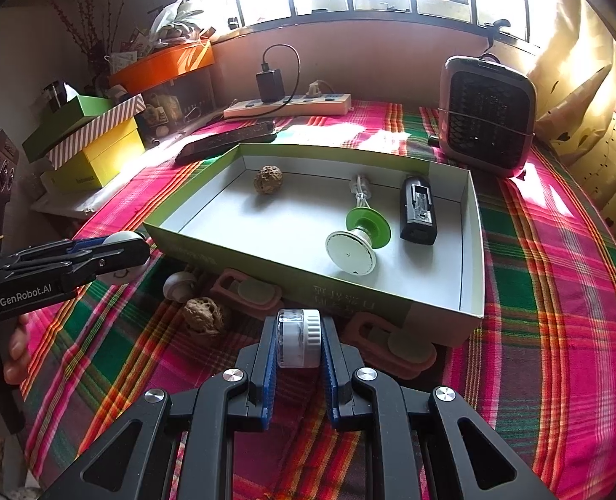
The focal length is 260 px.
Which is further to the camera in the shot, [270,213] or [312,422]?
[270,213]

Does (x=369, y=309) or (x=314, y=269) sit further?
(x=314, y=269)

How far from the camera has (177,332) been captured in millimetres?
153

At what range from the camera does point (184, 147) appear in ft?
1.248

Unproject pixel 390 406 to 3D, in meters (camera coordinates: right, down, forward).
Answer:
(0.025, 0.045, 0.062)

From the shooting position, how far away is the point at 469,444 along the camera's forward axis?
48mm

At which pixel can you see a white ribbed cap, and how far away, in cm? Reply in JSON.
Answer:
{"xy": [313, 339], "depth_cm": 10.4}

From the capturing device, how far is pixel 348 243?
153 millimetres

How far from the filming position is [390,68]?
0.447 meters

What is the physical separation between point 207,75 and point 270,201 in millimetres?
565

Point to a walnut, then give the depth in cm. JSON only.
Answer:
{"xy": [206, 313], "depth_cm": 13.2}

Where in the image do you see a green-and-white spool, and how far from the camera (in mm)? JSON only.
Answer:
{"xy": [359, 241], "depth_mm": 148}

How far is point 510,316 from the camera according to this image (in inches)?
5.09

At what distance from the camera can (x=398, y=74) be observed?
1.474 ft

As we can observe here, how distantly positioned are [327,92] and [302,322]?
513mm

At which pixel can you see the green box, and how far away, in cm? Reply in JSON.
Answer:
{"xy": [197, 251], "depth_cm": 16.4}

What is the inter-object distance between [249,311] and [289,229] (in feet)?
0.269

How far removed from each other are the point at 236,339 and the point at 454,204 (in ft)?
0.692

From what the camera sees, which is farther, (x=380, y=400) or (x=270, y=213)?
(x=270, y=213)

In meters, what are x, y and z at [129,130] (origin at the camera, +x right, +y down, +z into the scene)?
(-0.366, -0.256, 0.405)

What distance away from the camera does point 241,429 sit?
6.2 centimetres
